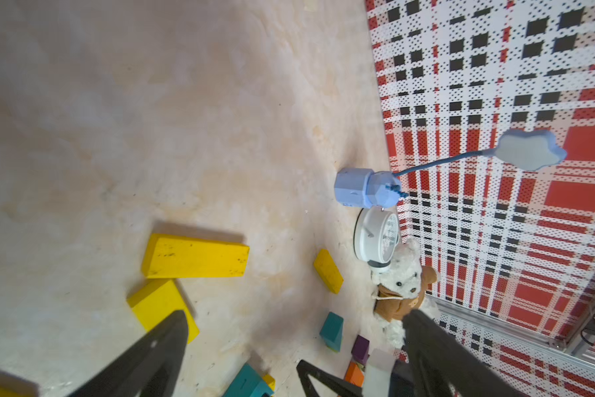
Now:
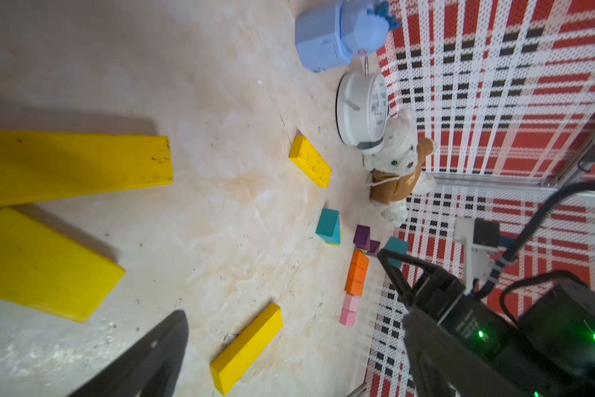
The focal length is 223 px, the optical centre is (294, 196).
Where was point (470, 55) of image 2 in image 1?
[470, 209]
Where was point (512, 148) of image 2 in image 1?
[515, 297]
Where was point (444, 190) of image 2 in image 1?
[449, 320]
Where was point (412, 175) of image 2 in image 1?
[415, 300]
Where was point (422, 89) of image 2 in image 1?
[430, 223]
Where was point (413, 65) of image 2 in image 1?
[423, 203]
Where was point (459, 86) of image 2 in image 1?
[462, 230]
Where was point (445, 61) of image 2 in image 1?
[449, 208]
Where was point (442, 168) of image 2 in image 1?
[448, 296]
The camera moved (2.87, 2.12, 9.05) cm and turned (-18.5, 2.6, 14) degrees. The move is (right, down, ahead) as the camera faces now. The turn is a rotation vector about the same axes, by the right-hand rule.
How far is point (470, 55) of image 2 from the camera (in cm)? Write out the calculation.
In image 1: (470, 209)
Lens distortion: small, but non-square pixels can throw off triangulation
Depth ≈ 49.1 cm
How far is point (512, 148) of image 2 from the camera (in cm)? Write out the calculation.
In image 1: (515, 297)
Lens distortion: small, but non-square pixels can throw off triangulation
Depth ≈ 65.7 cm
